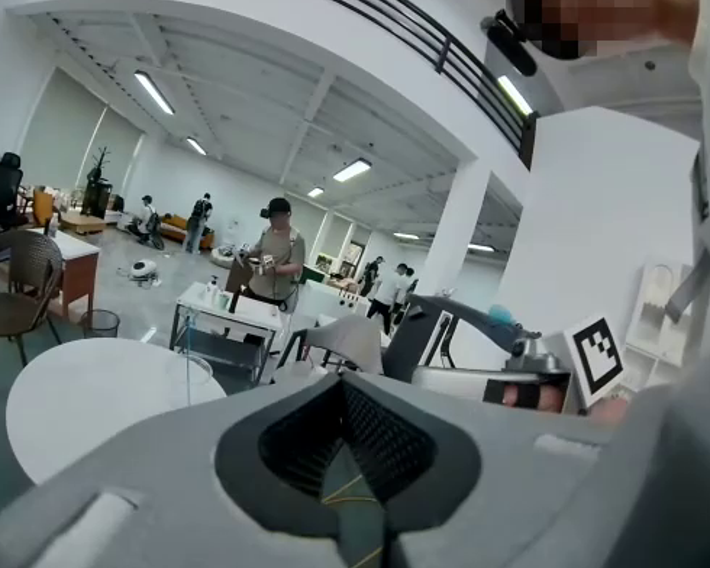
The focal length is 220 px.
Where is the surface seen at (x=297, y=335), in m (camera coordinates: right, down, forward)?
(-0.306, 0.281, 1.143)

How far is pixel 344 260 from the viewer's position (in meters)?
5.132

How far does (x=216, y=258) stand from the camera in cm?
471.4

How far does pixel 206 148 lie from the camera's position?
3793 mm

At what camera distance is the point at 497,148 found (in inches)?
70.20

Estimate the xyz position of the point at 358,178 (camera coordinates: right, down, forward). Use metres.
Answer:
(0.087, -2.089, 4.040)

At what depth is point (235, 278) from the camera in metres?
3.200

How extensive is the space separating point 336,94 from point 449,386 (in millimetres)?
2612

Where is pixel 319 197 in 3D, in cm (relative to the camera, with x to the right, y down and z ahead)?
(-83.7, -205.1, 488.4)

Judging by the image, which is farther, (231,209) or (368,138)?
(231,209)

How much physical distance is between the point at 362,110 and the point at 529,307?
8.931ft

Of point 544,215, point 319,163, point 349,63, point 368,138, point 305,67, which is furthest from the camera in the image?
point 319,163

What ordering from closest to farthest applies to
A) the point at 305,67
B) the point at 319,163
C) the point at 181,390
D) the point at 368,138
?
1. the point at 181,390
2. the point at 305,67
3. the point at 368,138
4. the point at 319,163

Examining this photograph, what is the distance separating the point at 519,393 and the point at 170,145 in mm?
6620

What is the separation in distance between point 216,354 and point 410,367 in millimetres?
1348

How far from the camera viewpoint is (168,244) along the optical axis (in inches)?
170.25

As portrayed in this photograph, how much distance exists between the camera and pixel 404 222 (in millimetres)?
4785

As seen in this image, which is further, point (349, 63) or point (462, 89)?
point (462, 89)

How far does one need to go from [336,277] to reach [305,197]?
2079 mm

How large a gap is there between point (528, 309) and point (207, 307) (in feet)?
9.233

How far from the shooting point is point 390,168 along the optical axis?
10.298 feet

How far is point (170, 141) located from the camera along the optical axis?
11.675ft
